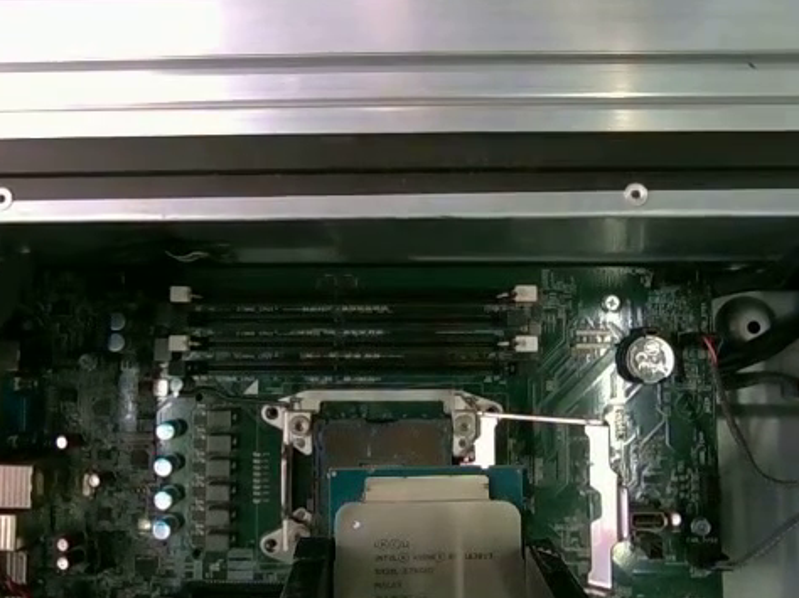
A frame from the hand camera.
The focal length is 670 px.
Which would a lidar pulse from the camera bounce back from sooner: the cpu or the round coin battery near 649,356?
the cpu
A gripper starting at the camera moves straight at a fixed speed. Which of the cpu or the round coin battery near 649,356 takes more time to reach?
the round coin battery
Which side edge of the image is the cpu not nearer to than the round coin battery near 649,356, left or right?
right
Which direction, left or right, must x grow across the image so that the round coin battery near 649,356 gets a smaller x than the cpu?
left
